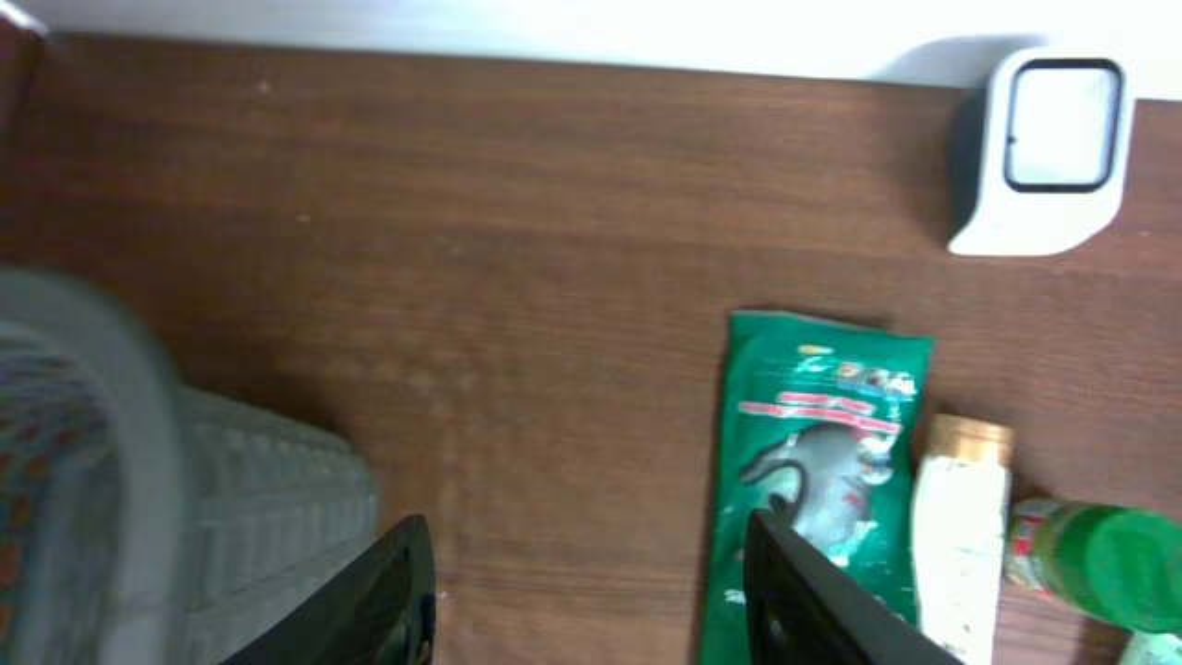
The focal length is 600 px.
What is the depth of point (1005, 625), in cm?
40.4
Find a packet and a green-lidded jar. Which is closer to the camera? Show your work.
Packet: pixel (822, 381), depth ≈ 41.7 cm
Green-lidded jar: pixel (1094, 555), depth ≈ 33.3 cm
Compare the depths: 33.3 < 41.7
Closer: green-lidded jar
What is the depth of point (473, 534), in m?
0.429
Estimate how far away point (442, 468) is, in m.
0.439
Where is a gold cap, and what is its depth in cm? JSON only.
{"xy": [970, 440], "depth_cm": 38.6}
